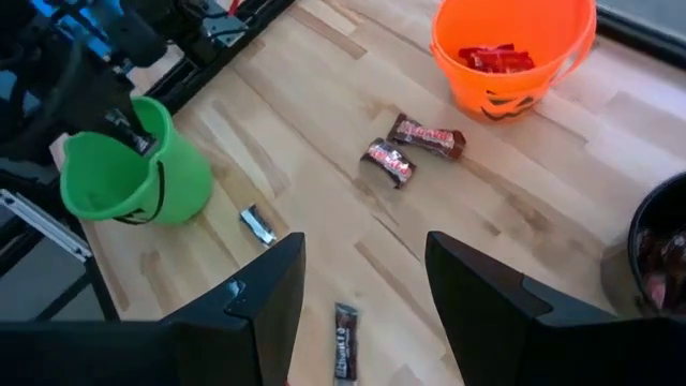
When listing objects in order starting from the image's right edge, does the orange cup come after or before the gripper? Return JSON. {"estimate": "before"}
Suppose the photo fades out column by column, beginning on the left. Is the orange cup gone before the middle of the picture? Return JSON. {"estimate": "no"}
